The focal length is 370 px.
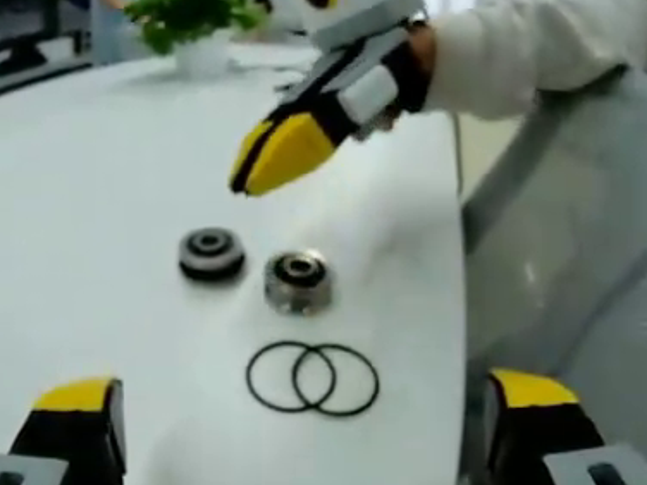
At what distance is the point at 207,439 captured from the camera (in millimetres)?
136

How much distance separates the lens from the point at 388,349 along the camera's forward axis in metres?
0.191

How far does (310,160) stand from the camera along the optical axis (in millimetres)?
185

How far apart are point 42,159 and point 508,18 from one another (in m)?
0.515

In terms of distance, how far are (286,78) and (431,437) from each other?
2.869 feet

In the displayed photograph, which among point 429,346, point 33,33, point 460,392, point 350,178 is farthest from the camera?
point 33,33

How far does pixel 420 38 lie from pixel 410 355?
0.624 ft

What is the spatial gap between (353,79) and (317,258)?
0.344 ft

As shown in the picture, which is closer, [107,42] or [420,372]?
[420,372]

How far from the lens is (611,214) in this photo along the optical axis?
0.173 metres

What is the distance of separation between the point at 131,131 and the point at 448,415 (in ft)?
1.622

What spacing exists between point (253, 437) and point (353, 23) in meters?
0.237

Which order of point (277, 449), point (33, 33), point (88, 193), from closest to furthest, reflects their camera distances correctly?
point (277, 449) < point (88, 193) < point (33, 33)

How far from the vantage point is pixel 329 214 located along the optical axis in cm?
30.5

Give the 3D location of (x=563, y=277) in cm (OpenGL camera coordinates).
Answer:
(15.4, -2.6, -19.9)

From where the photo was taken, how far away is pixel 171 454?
12.6 centimetres

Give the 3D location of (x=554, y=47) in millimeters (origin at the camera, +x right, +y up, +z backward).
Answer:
(182, 144, -210)

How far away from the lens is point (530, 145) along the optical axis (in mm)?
290

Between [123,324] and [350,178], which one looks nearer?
[123,324]

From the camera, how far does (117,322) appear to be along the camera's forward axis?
0.590ft

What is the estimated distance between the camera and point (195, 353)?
17.4 centimetres

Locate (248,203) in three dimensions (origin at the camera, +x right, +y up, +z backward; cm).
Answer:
(-6.4, 3.3, -30.6)

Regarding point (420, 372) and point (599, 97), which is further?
point (599, 97)
